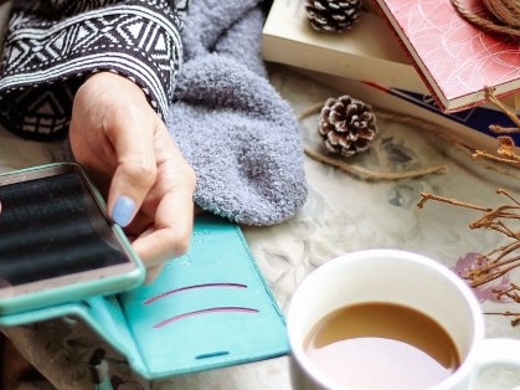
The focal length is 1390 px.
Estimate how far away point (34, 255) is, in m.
0.754
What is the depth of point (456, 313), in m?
0.716
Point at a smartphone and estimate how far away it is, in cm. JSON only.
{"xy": [44, 242], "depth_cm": 76.4}
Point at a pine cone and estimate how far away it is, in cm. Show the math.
Position in the image: (346, 126)
Edge pixels: (338, 98), (356, 153)
Apparent size = sqrt((356 - 338)**2 + (153 - 98)**2) = 58 px
True size ~ 3.8 cm
Distance = focal length * true size / apparent size = 1390 * 3.8 / 58 = 91.1 cm
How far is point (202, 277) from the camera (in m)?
0.814
